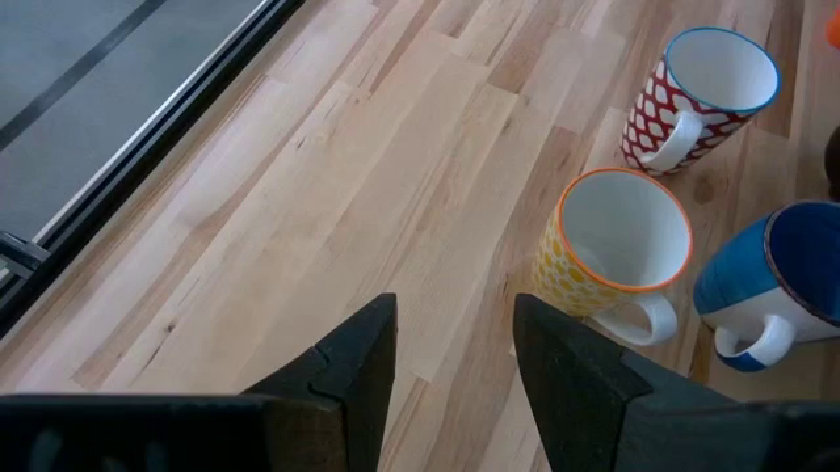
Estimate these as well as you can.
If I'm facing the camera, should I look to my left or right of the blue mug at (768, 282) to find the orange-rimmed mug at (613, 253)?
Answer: right
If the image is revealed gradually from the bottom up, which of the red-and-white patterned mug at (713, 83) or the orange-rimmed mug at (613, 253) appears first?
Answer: the orange-rimmed mug
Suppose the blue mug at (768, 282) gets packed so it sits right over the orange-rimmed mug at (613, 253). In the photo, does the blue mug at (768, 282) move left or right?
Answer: left
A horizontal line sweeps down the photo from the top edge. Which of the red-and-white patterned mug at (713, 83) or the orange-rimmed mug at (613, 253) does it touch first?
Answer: the red-and-white patterned mug
